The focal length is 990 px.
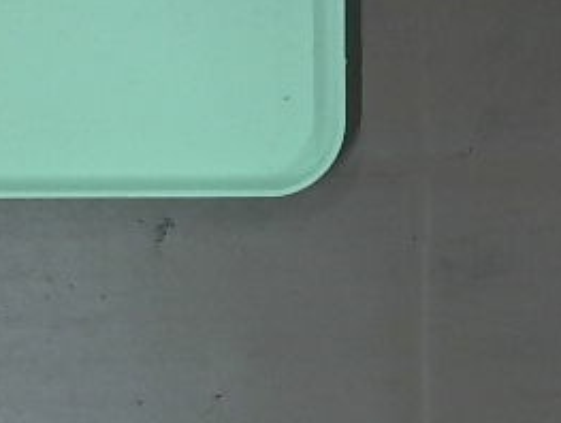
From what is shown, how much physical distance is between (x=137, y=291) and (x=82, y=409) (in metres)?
0.060

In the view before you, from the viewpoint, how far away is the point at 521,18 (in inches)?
17.46

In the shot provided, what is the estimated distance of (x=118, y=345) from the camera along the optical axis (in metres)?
0.464

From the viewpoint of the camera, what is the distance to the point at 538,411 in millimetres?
450

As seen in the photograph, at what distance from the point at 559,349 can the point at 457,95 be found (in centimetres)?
12.6

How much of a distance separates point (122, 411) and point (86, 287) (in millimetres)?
60

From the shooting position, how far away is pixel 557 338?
1.471 feet

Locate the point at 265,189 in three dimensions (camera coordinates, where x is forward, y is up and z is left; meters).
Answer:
(0.454, 0.010, 0.007)

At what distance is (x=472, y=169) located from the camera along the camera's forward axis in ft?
1.470

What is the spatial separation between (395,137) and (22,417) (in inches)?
8.45

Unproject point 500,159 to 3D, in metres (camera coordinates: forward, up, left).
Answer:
(0.447, 0.024, -0.100)

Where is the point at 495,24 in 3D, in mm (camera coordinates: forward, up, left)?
(445, 85, -97)

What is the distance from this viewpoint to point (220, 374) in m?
0.461

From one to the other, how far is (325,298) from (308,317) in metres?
0.012

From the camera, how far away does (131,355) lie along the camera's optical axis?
1.520 ft

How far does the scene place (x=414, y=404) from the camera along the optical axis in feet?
1.491

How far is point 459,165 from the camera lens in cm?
44.8

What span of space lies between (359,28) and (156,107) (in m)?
0.098
